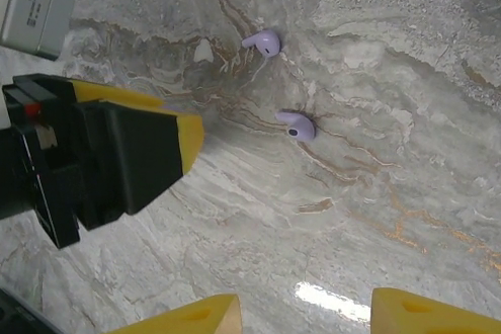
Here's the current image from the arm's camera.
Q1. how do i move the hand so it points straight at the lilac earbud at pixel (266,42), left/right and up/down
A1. 0.022 m to the left; 0.033 m up

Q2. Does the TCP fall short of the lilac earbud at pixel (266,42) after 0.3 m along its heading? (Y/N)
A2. N

